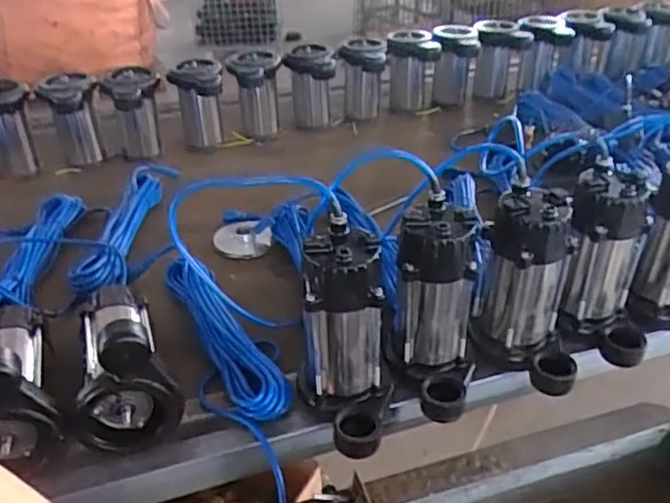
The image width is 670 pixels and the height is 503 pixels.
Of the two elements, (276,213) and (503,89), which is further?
(503,89)

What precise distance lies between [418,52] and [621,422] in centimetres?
103.3

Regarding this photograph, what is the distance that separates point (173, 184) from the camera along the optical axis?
1340 mm

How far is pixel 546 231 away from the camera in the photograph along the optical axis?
2.455ft

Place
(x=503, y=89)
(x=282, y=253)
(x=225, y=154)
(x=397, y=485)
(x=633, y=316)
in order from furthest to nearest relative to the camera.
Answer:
1. (x=503, y=89)
2. (x=225, y=154)
3. (x=282, y=253)
4. (x=633, y=316)
5. (x=397, y=485)

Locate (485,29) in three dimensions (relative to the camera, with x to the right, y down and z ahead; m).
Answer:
(0.399, -0.590, 1.651)

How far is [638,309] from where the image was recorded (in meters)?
0.91

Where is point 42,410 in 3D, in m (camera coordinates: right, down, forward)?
(-0.320, 0.174, 0.681)

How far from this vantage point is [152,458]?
2.485 feet

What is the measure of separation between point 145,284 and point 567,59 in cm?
135.2

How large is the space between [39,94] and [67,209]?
28.4 cm

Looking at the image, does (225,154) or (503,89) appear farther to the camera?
(503,89)

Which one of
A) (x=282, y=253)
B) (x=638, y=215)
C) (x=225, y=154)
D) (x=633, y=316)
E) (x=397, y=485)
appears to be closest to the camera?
(x=397, y=485)

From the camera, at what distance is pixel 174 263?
3.210 ft

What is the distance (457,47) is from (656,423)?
1.05 m

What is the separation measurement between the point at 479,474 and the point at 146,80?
112.7 cm

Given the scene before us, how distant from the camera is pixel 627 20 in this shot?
174.6 cm

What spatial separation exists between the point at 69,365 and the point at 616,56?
5.464 ft

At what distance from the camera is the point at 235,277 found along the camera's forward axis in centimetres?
102.7

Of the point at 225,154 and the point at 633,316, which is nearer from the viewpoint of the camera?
the point at 633,316

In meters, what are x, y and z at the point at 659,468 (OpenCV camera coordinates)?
(0.402, 0.270, 0.773)

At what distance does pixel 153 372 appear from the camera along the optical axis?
2.315 feet

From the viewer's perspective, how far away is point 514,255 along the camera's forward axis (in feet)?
2.50
